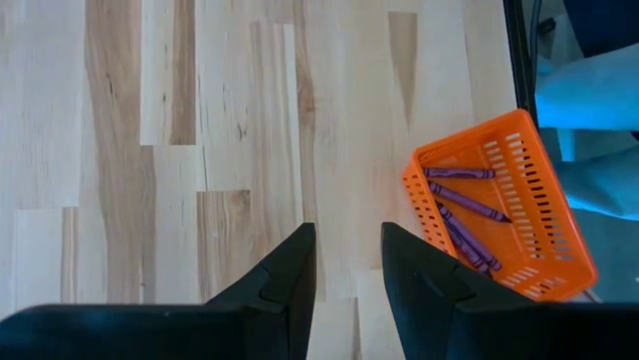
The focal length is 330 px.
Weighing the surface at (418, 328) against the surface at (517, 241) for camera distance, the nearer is the surface at (418, 328).
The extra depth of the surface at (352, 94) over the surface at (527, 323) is 0.26 meters.
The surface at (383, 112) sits 0.31 meters from the camera.
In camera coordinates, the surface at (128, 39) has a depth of 0.28 meters.
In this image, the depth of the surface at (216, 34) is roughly 0.29 meters.
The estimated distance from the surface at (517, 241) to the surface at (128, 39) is 0.40 meters.
